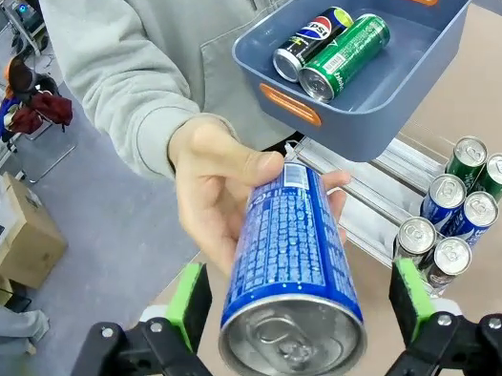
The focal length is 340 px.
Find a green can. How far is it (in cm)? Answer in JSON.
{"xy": [325, 75], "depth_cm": 37.0}
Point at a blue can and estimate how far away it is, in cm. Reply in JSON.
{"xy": [445, 198], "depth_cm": 43.7}
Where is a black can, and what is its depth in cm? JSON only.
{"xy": [320, 32], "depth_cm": 41.3}
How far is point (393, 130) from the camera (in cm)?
34.7
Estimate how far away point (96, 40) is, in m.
0.343
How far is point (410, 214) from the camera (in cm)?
56.9
